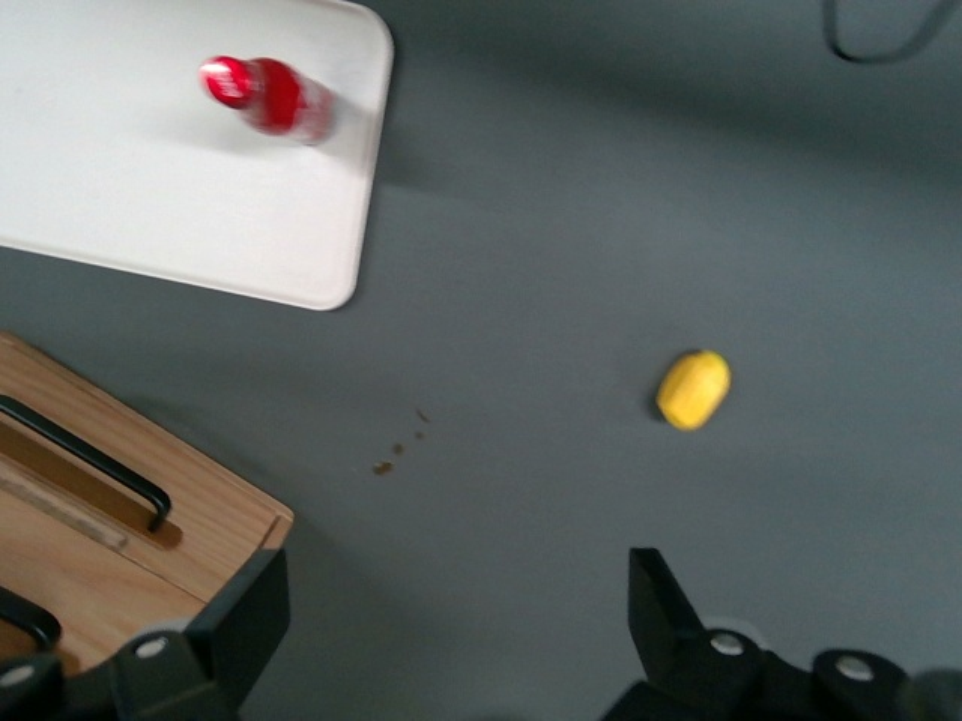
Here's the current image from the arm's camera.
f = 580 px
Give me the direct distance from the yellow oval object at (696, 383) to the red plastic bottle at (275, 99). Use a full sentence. The straight-line distance between the yellow oval object at (696, 383) and the red plastic bottle at (275, 99) is 435 mm.
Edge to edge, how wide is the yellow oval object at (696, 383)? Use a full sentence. The breadth of the yellow oval object at (696, 383) is about 56 mm.
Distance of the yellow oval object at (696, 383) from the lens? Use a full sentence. The z-distance from the camera to the yellow oval object at (696, 383) is 561 mm.
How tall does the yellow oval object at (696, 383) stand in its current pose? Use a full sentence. In this pose, the height of the yellow oval object at (696, 383) is 43 mm.
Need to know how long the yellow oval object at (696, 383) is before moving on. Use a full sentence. From one end to the other, the yellow oval object at (696, 383) is roughly 82 mm.
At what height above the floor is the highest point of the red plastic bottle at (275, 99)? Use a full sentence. The top of the red plastic bottle at (275, 99) is 167 mm above the floor.
